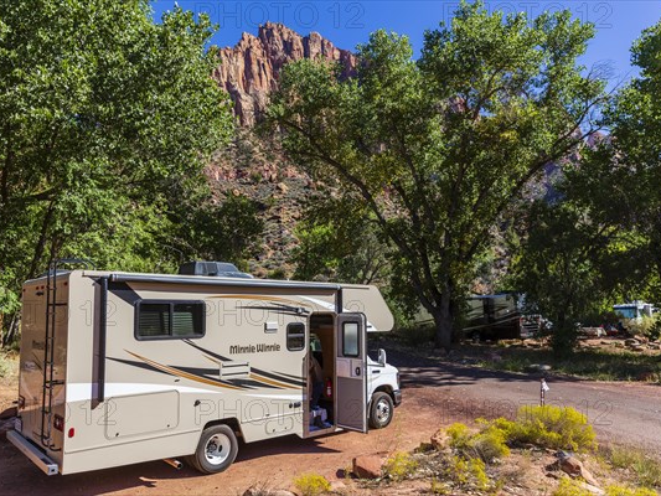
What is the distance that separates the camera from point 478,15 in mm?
22214

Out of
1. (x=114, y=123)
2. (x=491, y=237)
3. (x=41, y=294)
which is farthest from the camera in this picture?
(x=491, y=237)

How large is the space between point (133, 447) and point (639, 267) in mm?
20651

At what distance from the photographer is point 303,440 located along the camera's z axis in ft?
31.3

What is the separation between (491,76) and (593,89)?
14.0 ft

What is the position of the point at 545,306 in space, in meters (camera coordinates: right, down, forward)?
(9.02, 2.48, 23.03)

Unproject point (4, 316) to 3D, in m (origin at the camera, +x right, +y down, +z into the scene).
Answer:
(-12.31, 2.60, 20.10)

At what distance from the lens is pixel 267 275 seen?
5164cm

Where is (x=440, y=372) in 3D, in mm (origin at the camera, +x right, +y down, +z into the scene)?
(3657, 4135, 18057)

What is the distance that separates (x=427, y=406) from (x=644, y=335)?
25159mm

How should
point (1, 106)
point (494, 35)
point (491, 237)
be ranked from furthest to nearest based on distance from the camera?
point (491, 237) > point (494, 35) > point (1, 106)

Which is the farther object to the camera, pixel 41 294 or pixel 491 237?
pixel 491 237

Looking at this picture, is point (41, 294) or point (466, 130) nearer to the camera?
point (41, 294)

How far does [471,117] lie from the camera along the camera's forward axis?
2299cm

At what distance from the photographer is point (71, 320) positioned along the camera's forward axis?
21.4 ft

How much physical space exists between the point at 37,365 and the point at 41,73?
8.10 m

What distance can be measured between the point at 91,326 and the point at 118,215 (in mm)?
11400

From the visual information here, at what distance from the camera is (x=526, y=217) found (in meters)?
25.8

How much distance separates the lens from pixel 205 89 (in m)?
17.1

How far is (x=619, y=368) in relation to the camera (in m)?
18.8

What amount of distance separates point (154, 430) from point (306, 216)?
21104 mm

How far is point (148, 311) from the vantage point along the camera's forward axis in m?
7.22

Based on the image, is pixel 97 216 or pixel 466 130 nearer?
pixel 97 216
